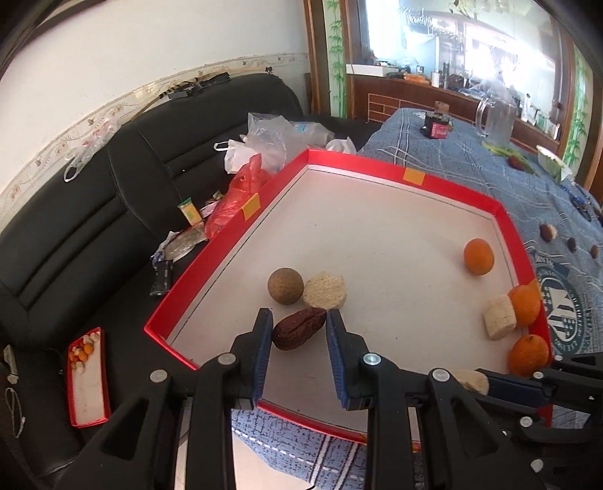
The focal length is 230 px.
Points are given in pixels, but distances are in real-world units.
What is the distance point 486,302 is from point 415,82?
1.143 m

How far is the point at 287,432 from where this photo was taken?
0.334 feet

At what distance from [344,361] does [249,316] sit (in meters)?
0.078

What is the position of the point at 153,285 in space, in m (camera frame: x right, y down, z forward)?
(-0.426, 0.089, 0.581)

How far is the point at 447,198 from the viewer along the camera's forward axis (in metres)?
0.233

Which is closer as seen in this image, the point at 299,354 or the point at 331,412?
the point at 331,412

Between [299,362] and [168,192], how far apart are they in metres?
0.824

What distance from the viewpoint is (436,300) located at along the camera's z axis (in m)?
0.144

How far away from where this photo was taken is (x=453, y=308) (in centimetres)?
13.8

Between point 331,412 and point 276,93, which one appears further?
point 276,93

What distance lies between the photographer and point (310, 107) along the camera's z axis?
4.627ft

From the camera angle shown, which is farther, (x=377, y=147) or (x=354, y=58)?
(x=354, y=58)

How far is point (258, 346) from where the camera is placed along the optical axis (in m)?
0.085

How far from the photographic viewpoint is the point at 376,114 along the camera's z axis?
106.4 cm

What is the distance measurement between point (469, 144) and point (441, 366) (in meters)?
0.539

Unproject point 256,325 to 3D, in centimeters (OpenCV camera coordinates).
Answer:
(-1.9, 3.1, 10.0)

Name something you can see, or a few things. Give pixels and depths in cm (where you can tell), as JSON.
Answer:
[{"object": "red-rimmed white tray", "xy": [443, 185], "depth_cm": 22.7}, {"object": "dark brown date-like fruit", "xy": [298, 334], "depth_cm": 10.9}, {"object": "round brown fruit", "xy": [285, 286], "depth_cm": 13.4}, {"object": "black sofa", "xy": [94, 211]}, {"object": "glass jug", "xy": [496, 119]}, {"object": "small red tray", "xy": [89, 377]}]

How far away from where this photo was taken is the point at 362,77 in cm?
95.1
